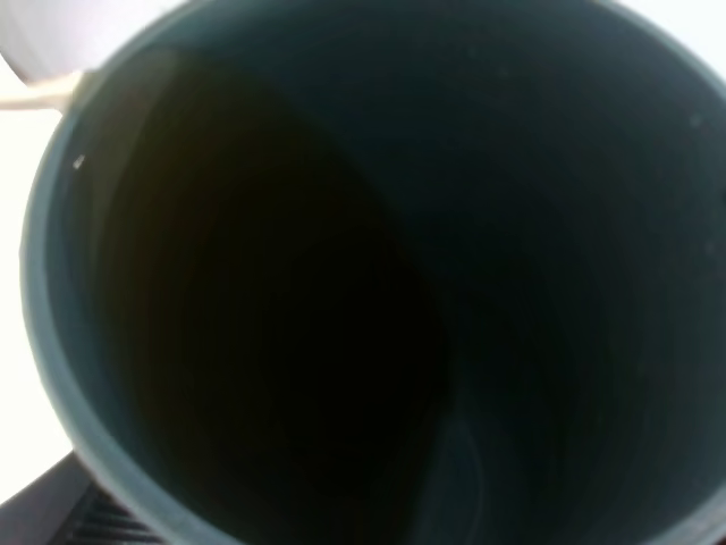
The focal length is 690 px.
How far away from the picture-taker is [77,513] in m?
0.08

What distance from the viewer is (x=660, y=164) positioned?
3.81 inches

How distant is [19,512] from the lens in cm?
8.0

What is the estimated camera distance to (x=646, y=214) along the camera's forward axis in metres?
0.10

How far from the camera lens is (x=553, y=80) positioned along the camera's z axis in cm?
9.8

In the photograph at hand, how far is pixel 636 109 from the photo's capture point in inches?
3.75

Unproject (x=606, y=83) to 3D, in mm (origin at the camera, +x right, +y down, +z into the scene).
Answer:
(33, -26, 95)

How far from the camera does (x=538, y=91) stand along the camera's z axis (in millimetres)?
101

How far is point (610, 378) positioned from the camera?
11.7 centimetres

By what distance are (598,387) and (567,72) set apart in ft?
0.18

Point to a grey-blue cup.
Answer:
[373,284]

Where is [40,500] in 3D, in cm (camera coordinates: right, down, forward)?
(-3.8, 2.7, 8.2)
